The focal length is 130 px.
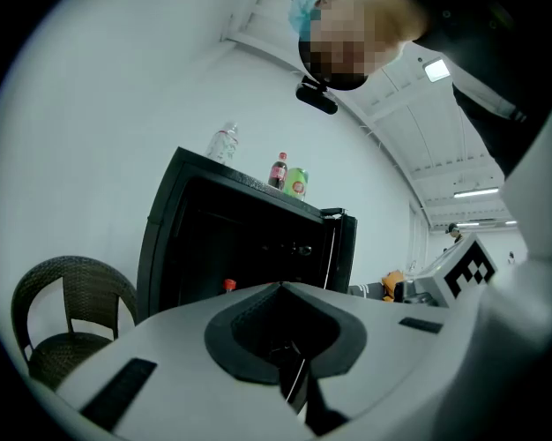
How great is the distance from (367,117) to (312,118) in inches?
35.68

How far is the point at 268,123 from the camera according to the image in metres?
0.880

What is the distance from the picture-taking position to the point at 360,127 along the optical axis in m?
1.450

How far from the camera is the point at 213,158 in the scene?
0.863ft

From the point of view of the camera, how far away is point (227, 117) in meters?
0.746

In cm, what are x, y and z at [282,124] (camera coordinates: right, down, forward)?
(5.1, -77.2, 93.1)

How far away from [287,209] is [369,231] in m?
1.545

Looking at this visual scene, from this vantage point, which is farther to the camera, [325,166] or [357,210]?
[357,210]

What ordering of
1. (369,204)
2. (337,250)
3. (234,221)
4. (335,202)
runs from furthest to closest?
(369,204) > (335,202) > (234,221) > (337,250)

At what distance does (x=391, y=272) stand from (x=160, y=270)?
2466mm

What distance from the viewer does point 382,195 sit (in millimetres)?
1555

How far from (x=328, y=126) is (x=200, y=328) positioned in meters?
1.631

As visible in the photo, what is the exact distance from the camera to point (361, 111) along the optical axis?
1202 millimetres

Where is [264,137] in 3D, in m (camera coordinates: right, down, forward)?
(-0.088, -0.601, 0.863)

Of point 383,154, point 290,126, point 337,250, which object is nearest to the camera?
point 337,250

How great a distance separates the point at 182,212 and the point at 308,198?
0.913 meters

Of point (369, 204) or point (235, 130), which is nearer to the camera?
point (235, 130)

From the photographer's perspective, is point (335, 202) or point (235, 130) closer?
point (235, 130)

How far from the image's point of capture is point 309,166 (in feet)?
3.344

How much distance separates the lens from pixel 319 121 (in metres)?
1.114

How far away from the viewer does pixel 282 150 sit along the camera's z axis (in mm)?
923

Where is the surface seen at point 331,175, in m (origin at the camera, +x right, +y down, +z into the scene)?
(0.499, -0.404, 1.118)

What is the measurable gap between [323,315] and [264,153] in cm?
95.6
